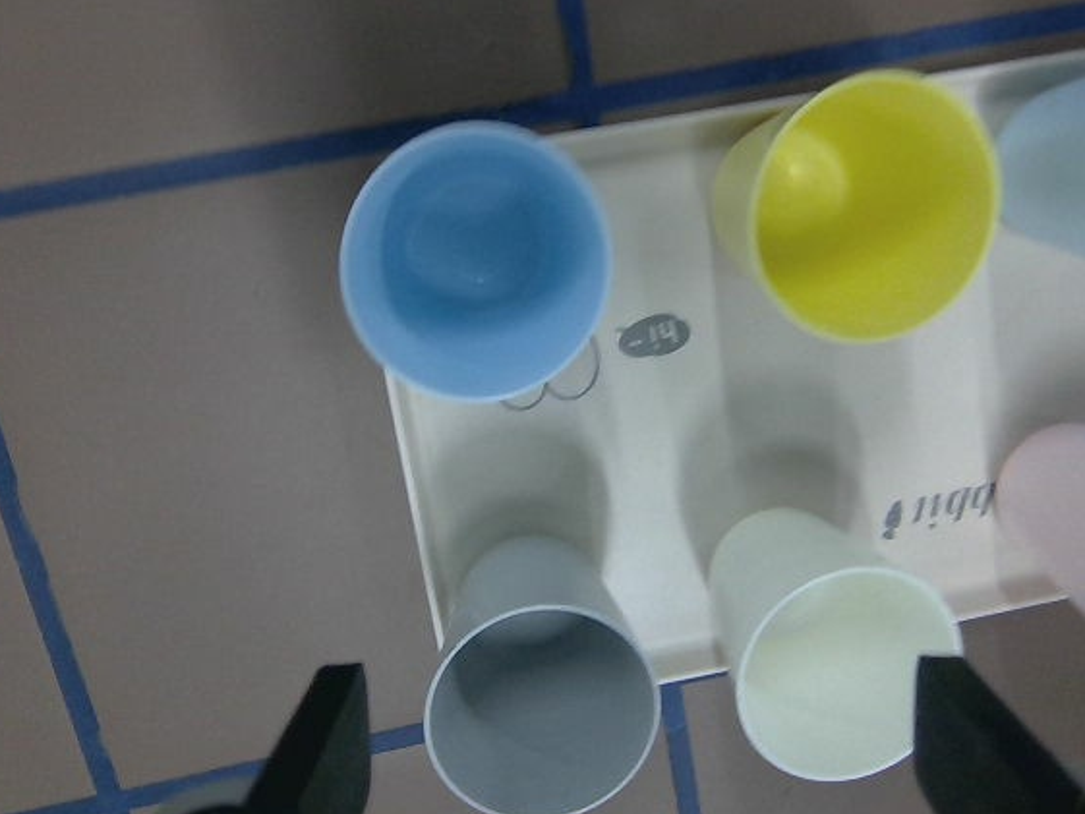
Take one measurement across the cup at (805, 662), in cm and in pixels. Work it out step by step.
Actual size: about 8.3 cm
Edges: (755, 746), (872, 551)
Size in pixels = sqrt((872 - 755)^2 + (746 - 551)^2) = 227 px
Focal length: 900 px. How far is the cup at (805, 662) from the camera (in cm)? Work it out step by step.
Distance = focal length * actual size / size in pixels = 900 * 8.3 / 227 = 32.9 cm
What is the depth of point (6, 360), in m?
0.358
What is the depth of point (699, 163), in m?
0.354
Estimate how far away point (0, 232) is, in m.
0.348
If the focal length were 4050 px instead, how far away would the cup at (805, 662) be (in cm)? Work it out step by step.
Distance = focal length * actual size / size in pixels = 4050 * 8.3 / 227 = 148.1 cm
